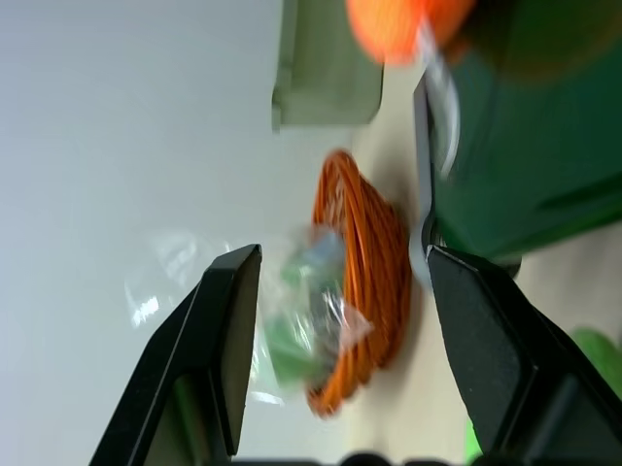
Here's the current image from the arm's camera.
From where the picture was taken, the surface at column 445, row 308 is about 9.6 cm away.
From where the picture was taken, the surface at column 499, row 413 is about 7.1 cm away.
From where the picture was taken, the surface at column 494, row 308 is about 7.0 cm away.
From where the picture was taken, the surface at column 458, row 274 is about 8.6 cm away.
